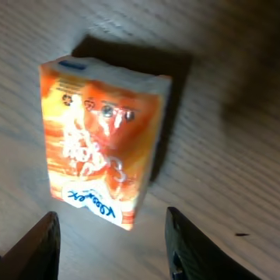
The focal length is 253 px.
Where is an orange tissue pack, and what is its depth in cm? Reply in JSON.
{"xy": [98, 152], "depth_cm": 10.1}
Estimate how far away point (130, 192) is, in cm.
10.6
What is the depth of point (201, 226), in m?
0.149
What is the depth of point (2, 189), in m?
0.206
